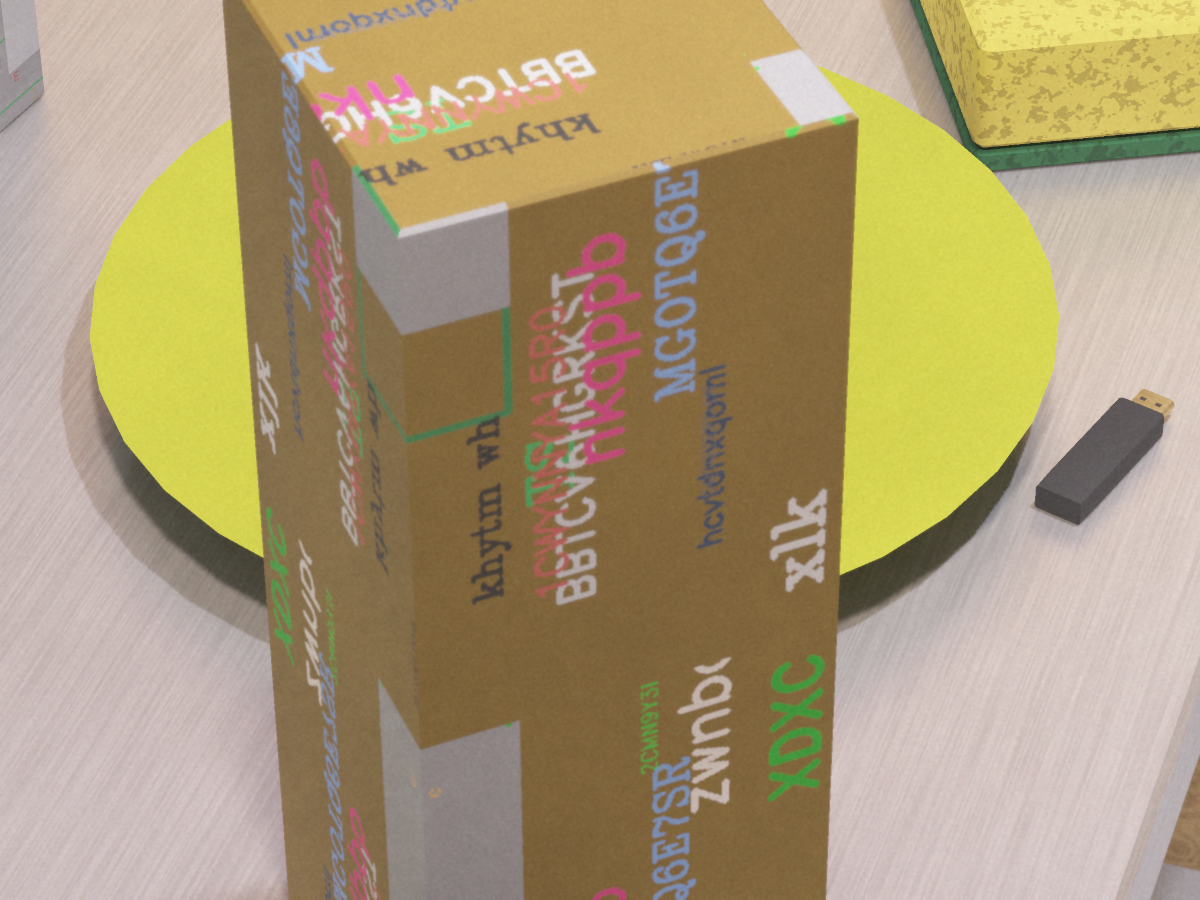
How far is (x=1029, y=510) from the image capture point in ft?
2.881

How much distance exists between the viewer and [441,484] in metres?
0.636

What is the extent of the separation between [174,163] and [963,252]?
0.175 m

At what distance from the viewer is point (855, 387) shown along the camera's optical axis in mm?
901

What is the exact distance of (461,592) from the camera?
652 mm

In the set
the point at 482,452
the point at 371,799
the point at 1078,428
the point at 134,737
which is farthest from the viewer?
the point at 1078,428

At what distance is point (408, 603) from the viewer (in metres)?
0.652

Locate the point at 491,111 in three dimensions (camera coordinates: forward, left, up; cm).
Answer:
(62.6, 1.6, 5.0)

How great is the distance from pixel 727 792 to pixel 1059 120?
0.299 meters

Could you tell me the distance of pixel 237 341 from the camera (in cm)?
90.7

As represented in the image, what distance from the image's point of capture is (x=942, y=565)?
2.839ft

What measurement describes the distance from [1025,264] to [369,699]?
269 mm

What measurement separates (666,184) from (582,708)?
0.329ft

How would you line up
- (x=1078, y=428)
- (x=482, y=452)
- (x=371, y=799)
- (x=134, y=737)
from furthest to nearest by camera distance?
(x=1078, y=428), (x=134, y=737), (x=371, y=799), (x=482, y=452)

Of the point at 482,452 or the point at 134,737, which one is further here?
the point at 134,737

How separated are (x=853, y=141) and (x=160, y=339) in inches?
11.89

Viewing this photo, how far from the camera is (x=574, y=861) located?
699 mm

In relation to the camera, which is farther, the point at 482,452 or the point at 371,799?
the point at 371,799

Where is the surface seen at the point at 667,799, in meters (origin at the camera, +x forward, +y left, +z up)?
(0.700, -0.011, -0.057)

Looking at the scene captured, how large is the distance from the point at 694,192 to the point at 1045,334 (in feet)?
0.933

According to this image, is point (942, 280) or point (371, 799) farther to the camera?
point (942, 280)

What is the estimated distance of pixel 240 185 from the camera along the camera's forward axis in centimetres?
68.2

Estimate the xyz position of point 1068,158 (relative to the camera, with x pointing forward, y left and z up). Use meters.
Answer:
(0.968, -0.106, 0.066)
